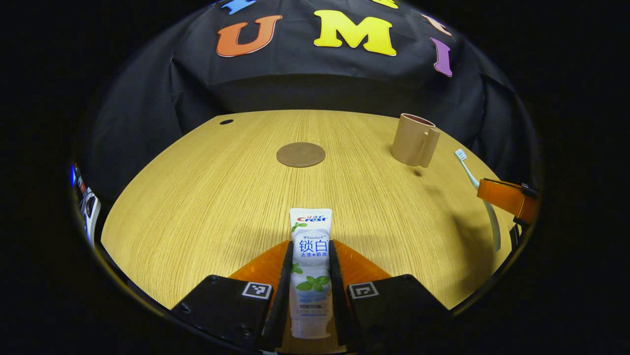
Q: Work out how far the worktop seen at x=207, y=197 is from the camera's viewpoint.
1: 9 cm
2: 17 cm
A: 2: 17 cm
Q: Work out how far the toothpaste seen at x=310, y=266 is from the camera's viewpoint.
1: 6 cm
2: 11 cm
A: 2: 11 cm
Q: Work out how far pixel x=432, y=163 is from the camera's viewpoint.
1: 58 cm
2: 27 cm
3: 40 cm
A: 2: 27 cm
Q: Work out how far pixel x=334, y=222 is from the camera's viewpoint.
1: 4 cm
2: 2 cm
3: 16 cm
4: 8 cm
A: 3: 16 cm
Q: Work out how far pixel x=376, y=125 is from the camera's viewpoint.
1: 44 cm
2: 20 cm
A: 1: 44 cm
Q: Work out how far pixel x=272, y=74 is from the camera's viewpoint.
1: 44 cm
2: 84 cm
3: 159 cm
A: 1: 44 cm
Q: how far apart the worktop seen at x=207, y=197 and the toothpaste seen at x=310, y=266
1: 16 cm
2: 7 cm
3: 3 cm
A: 1: 16 cm
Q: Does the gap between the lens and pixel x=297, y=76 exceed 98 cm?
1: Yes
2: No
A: 2: No
